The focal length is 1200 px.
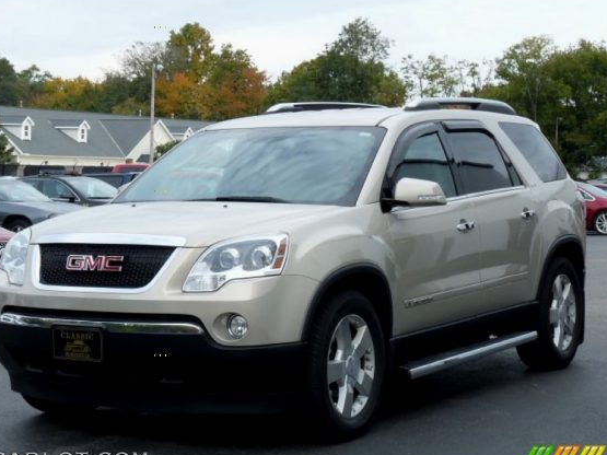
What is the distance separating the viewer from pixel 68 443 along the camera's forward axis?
6358 millimetres

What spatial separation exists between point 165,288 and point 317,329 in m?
0.82

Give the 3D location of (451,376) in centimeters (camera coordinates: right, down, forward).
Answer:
(107, 108, 868)

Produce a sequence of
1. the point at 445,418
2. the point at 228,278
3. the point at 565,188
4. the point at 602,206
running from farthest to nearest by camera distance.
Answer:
the point at 602,206
the point at 565,188
the point at 445,418
the point at 228,278

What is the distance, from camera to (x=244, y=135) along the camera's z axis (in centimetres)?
774

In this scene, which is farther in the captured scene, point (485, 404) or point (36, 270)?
point (485, 404)

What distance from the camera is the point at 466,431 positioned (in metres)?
6.71

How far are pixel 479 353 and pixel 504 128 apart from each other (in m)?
1.99

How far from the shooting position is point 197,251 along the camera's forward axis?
600cm

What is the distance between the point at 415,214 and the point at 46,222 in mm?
2162

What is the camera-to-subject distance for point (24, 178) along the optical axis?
90.4ft

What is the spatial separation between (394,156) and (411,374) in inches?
52.5

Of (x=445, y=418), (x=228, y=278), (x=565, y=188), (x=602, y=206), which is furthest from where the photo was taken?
(x=602, y=206)

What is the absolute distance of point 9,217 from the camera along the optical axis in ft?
73.4

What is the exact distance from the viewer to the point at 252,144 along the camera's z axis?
755 cm

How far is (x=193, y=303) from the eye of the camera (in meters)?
5.87

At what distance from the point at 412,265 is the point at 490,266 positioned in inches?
40.0

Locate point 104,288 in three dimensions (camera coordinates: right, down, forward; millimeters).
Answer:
(-1013, 309, 6066)

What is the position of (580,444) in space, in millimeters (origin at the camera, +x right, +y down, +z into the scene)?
(1466, 1150, 6349)

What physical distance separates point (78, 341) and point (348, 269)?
147 cm

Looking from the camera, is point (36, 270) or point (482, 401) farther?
point (482, 401)

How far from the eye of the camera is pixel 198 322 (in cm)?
587

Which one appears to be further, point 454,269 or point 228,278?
point 454,269
